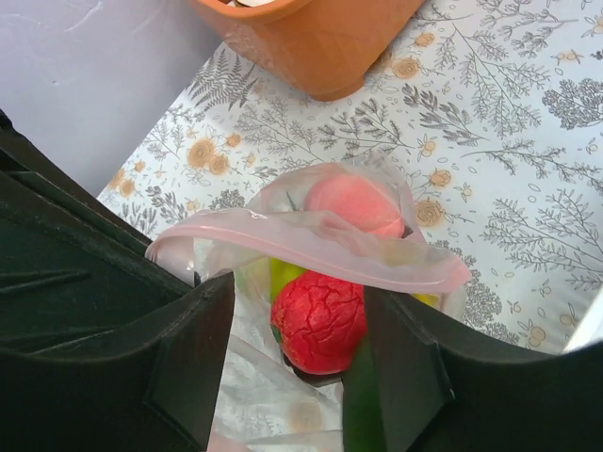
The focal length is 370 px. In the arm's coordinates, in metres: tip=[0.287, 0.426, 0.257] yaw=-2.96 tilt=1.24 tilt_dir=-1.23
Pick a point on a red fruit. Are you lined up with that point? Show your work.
Red fruit: pixel (317, 313)
Going straight down, the gripper lands at: (298, 277)
Gap right in the picture ≈ -0.019 m, after correcting for the viewing angle (in raw pixels, the point is right of the landing spot)
Gap up in the picture ≈ -0.007 m
Picture right, in the arm's axes = (cos(yaw), sin(yaw)) = (cos(-2.96), sin(-2.96)) = (-0.984, -0.181)
Picture up, in the arm's axes = (-sin(yaw), cos(yaw)) = (0.181, -0.984)
Move = gap right × picture right + gap up × picture up = -0.019 × (-0.984, -0.181) + (-0.007) × (0.181, -0.984) = (0.017, 0.010) m
Goal = tip + move = (0.287, 0.426) + (0.017, 0.010) = (0.304, 0.436) m
Distance to move = √(0.017² + 0.010²) = 0.01972 m
Lined up (within 0.02 m)? 0.01972 < 0.02, so yes
